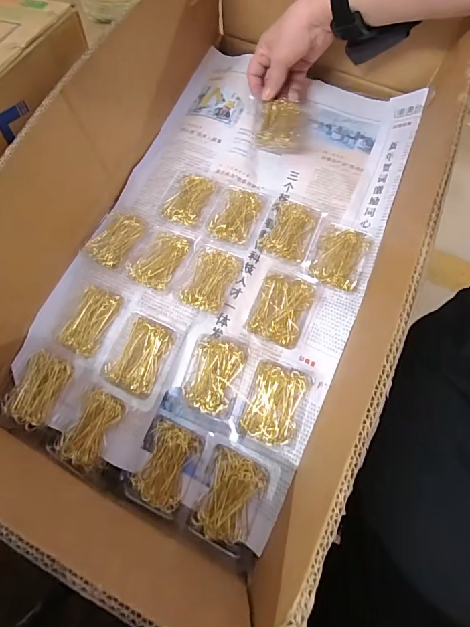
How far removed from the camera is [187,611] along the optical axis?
255 mm

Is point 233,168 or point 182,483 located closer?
point 182,483

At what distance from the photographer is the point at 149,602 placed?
0.803 feet

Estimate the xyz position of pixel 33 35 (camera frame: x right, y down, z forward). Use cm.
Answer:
(-25.0, -34.7, 40.6)

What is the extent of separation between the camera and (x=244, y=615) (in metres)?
0.30

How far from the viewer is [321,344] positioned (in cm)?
41.9

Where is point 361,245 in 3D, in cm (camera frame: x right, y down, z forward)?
(14.3, -8.5, 42.8)

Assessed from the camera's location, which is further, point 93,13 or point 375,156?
point 93,13

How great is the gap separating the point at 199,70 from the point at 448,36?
1.068 ft

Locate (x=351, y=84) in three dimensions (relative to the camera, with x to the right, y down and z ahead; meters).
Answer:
(0.168, -0.337, 0.502)

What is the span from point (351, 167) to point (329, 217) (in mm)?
81

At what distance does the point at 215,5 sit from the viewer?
1.522ft

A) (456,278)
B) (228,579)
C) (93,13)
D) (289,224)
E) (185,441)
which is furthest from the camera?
(93,13)

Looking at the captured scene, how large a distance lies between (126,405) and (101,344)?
70 millimetres

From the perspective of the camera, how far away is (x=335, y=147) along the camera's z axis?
47.9cm

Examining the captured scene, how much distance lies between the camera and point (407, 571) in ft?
1.14

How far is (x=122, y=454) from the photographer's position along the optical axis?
41.4 cm

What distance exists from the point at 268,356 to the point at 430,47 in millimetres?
417

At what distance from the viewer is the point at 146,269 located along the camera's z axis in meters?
0.43

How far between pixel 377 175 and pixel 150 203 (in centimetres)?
29.3

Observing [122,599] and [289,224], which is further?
[289,224]

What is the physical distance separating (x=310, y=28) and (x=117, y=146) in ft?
0.86

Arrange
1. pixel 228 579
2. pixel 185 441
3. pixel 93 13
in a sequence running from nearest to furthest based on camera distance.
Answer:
1. pixel 228 579
2. pixel 185 441
3. pixel 93 13
